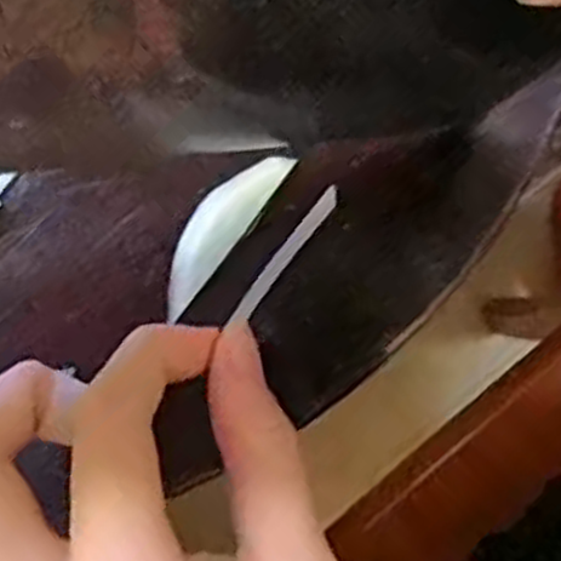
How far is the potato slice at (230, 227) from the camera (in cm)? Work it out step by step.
Edges: (295, 158), (166, 315)
True size ~ 4.8 cm
Size in pixels = sqrt((295 - 166)**2 + (315 - 158)**2) = 203 px
Focal length ~ 910 px
Distance = focal length * true size / size in pixels = 910 * 4.8 / 203 = 21.5 cm
